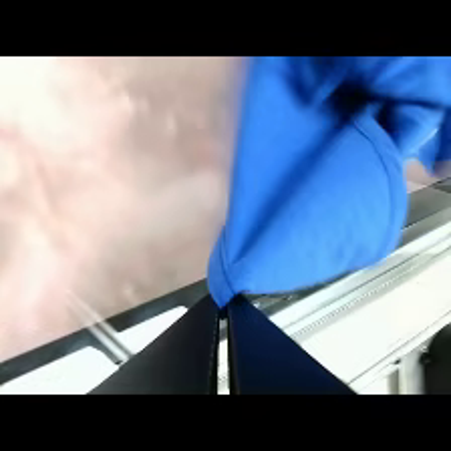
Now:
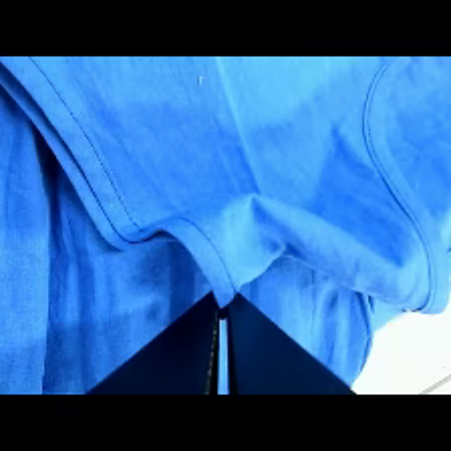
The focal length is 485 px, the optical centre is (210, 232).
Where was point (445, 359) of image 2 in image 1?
[355, 361]
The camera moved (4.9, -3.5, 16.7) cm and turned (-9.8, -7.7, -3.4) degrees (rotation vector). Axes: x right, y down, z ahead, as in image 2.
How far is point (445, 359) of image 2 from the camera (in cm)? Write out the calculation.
Match in image 1: (355, 361)
Lens distortion: small
Without the rotation = (355, 361) rotated by (9.8, 7.7, 3.4) degrees = (418, 290)
Shift in y = 290 - 359 = -69 px
Pixels from centre = 290 - 232 = 58 px
Depth = (focal length · move down - pixels from centre · move ahead) / shift = (485 · (-3.5) - 58 · 16.7) / (-69) = (-1697.5 - 968.6) / (-69) = -2666.1 / (-69) = 38.6 cm
